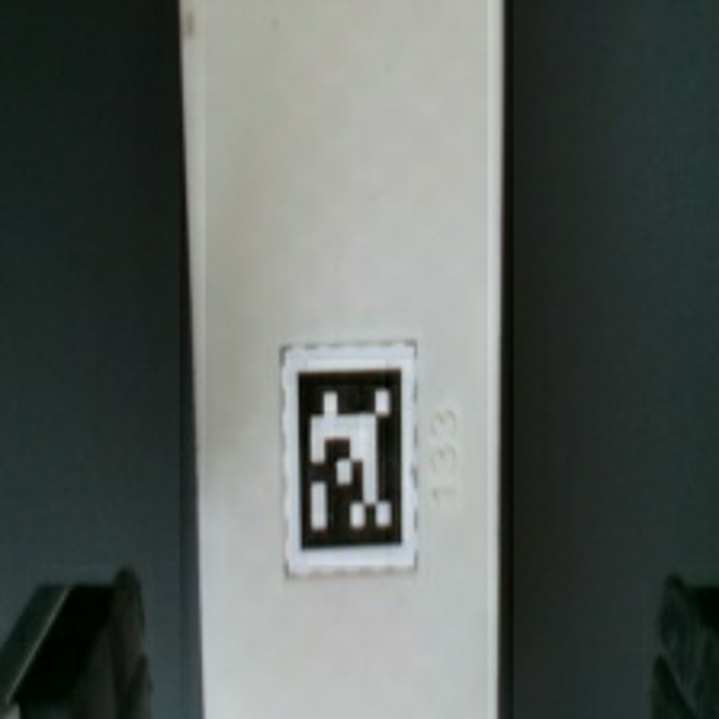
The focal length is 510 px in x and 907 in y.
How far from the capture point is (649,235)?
0.128m

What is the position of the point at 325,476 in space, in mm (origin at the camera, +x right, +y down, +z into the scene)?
(-8, 13, 98)

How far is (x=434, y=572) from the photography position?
3.94 inches

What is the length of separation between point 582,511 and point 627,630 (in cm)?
2.3

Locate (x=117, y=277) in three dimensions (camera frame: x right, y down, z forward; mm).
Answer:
(-60, -10, 124)

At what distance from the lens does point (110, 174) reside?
0.400 ft

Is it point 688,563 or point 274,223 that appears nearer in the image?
point 274,223

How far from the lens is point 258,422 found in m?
0.096

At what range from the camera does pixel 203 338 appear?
0.094 meters

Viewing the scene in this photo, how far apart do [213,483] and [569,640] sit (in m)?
0.096

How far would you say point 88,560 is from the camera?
0.128 meters

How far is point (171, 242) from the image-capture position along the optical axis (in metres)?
0.124

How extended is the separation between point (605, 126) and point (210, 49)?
9.4 cm

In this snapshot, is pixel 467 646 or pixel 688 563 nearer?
pixel 467 646

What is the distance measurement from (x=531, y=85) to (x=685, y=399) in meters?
0.061

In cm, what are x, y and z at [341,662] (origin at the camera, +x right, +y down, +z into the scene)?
(-0.5, 3.4, 10.0)

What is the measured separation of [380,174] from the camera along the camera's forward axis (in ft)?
0.310

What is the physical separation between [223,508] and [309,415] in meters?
0.019

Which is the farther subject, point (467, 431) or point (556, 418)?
point (556, 418)

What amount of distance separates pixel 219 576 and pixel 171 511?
37 mm

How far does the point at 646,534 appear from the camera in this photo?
0.438 ft
